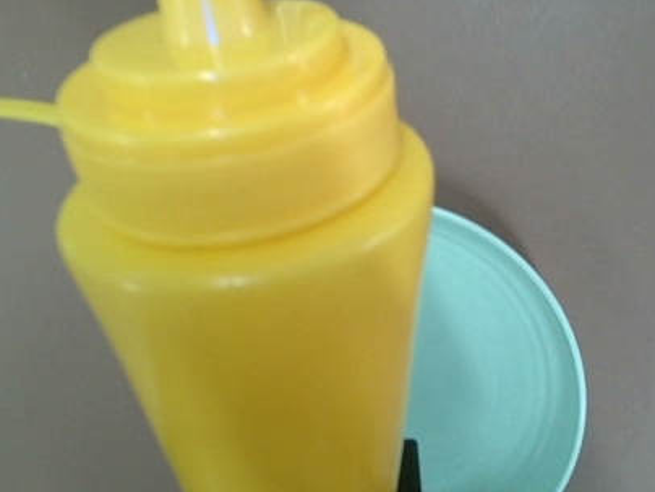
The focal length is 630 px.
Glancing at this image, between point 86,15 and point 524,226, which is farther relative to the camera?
point 86,15

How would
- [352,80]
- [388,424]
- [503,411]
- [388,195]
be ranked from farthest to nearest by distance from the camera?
[503,411]
[352,80]
[388,195]
[388,424]

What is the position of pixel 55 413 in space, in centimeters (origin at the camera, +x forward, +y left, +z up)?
(38.1, 15.7, -9.7)

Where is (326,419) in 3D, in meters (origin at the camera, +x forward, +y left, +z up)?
(0.087, 0.000, -0.024)

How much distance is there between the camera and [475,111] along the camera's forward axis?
29.2 cm

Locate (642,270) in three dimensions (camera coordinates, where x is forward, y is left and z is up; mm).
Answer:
(287, -151, -12)

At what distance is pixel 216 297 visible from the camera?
77 millimetres

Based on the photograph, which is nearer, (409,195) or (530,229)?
(409,195)

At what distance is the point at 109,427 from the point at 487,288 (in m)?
0.23

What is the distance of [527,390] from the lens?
302 mm

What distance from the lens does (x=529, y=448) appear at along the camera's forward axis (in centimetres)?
30.5

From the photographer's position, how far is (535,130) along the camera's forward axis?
0.29 m

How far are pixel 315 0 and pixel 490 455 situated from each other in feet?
0.79

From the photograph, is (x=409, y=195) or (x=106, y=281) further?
(x=409, y=195)

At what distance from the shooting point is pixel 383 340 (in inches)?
4.37

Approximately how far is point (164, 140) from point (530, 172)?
0.24 m

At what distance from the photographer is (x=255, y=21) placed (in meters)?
0.09

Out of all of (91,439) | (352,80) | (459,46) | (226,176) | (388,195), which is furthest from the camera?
(91,439)

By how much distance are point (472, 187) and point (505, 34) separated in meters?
0.07

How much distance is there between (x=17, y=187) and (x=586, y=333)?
31.0cm

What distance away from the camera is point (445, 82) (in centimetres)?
29.3

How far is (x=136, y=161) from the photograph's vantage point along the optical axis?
8.0cm

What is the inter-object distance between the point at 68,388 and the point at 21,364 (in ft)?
0.10
